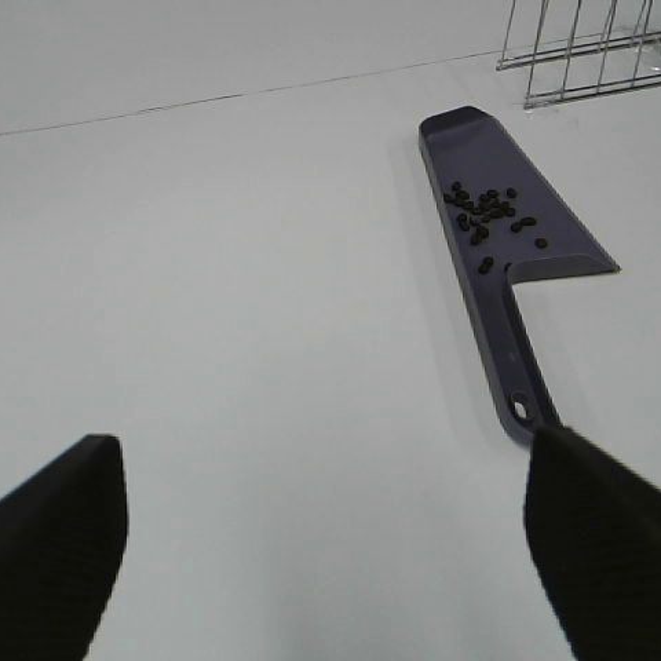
the beans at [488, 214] left or right of hand: Right.
end effector to the beans axial: 39.3 cm.
